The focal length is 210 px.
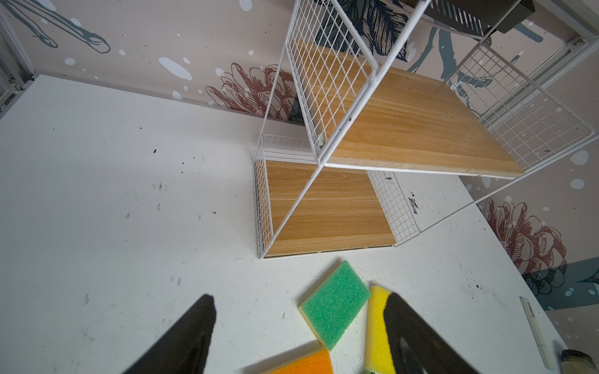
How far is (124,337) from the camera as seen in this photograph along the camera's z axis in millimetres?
251

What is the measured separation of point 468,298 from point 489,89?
56.7 centimetres

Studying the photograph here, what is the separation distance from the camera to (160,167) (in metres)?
0.380

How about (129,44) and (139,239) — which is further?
(129,44)

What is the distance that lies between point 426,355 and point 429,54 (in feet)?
2.150

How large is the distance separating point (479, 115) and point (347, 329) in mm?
785

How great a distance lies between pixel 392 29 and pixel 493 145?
1.104 ft

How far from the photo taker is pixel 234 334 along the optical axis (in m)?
0.288

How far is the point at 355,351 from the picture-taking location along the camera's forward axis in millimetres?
330

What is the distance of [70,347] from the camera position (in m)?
0.233

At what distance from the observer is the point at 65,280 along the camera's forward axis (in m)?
0.259

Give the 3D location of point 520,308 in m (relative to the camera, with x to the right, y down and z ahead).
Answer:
(0.529, 0.282, 0.500)

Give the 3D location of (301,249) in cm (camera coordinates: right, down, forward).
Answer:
(0.5, 11.1, 37.4)

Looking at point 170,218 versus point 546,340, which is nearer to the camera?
point 170,218

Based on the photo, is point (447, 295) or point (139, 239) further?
point (447, 295)

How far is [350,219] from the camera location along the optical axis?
1.468 ft

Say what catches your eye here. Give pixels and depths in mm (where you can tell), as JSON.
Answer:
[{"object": "light green sponge", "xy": [334, 304], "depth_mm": 337}, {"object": "loose orange sponge", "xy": [304, 364]}, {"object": "loose yellow sponge", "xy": [376, 323], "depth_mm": 344}, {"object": "desk", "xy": [113, 194], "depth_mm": 330}, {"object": "bottom board", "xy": [327, 207], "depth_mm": 444}]

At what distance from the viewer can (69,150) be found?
0.342 meters
